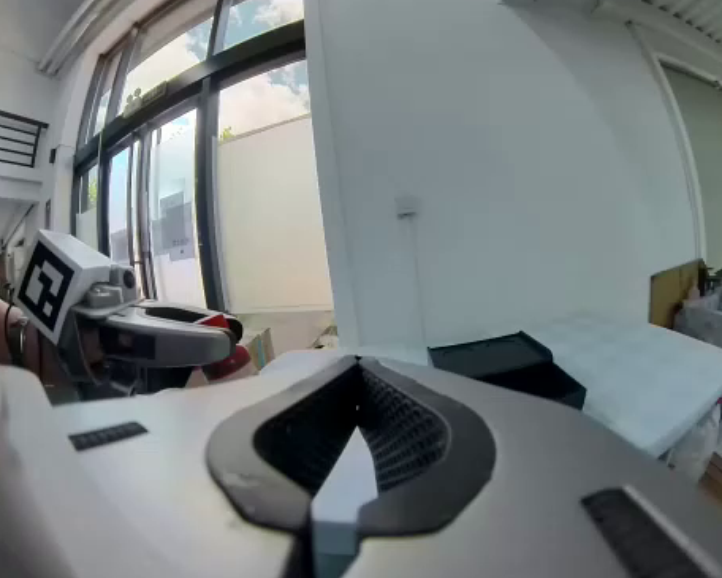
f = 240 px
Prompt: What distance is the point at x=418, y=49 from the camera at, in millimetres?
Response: 809 millimetres

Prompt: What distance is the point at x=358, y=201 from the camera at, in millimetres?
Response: 1006 millimetres

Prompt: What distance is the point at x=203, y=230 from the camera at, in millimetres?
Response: 1483 millimetres

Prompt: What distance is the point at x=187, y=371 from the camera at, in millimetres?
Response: 168 millimetres

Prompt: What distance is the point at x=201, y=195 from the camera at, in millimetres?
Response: 1439 millimetres

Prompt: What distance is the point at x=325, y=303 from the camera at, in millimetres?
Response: 1494 millimetres

